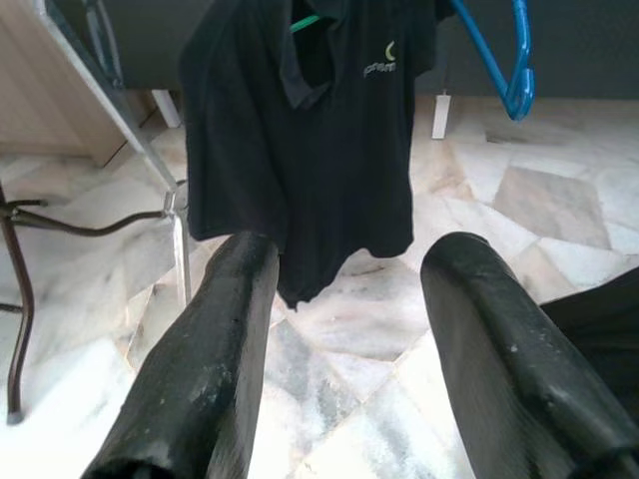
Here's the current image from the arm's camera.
what depth is the point at 616,239 at -> 996 millimetres
Ranking the point at 64,393 and the point at 334,66 by distance from the camera, which comes out farther? -> The point at 64,393
depth of the point at 340,298 -> 953 millimetres
Would the point at 474,197 be farther from the viewpoint than the point at 125,461? -> Yes
I'd like to know the distance between the point at 334,66 and the point at 474,197. -> 808 millimetres
Depth estimate for the point at 131,450, please. -> 61 millimetres
distance the point at 125,461 and the point at 64,393 -> 1014 millimetres
